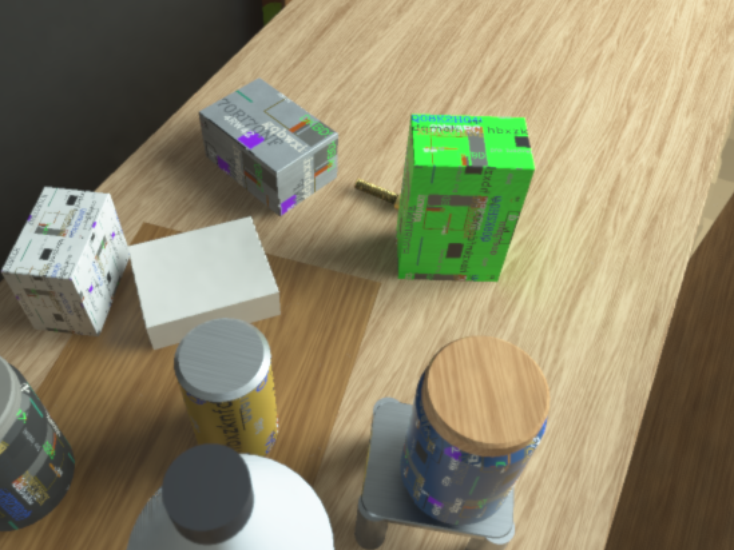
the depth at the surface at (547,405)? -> 40.1 cm, roughly.
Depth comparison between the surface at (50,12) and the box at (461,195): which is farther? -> The surface at (50,12).
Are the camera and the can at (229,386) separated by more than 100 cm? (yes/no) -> no
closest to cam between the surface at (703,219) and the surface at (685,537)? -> Should be the surface at (685,537).
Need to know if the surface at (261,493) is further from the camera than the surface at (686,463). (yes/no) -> no
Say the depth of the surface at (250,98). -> 73.8 cm from the camera.
